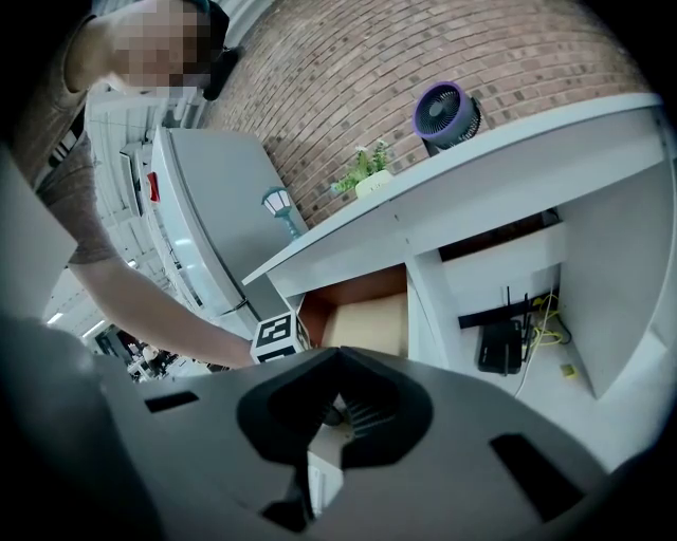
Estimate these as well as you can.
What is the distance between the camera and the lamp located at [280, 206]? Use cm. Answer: 38.0 cm, roughly.
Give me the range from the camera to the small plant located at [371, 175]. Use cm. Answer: About 38.6 cm from the camera.
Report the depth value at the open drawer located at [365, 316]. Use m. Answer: 0.363 m from the camera.
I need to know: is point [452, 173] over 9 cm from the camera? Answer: Yes.
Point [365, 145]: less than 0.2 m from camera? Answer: No.
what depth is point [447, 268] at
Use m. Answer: It's 0.550 m away.
